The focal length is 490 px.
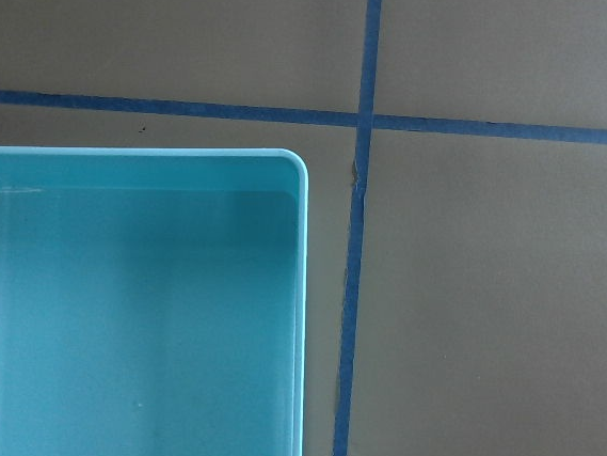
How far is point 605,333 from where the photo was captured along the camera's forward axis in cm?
34.4

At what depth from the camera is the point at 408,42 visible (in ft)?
1.171

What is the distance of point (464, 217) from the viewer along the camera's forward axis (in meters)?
0.351

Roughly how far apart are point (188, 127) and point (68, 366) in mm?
193

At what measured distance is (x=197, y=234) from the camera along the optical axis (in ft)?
1.174

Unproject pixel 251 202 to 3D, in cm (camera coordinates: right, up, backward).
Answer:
(-3.8, 1.9, -35.7)

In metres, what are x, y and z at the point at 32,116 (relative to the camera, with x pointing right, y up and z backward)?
(-0.202, 0.083, -0.369)

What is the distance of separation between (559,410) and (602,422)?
30 millimetres

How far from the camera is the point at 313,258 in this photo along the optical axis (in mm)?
355

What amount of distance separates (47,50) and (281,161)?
9.05 inches

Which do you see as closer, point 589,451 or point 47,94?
point 589,451

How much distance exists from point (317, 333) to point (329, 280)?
0.127 ft

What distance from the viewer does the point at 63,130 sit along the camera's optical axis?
0.367 metres

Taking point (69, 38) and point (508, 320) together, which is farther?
point (69, 38)

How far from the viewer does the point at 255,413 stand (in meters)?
0.351

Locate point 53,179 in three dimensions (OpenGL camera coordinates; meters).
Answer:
(-0.177, 0.034, -0.352)

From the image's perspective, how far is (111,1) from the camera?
0.369 meters

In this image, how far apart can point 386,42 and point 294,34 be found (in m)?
0.067

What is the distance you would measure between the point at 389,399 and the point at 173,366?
0.156 metres

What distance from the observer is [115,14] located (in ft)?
1.209
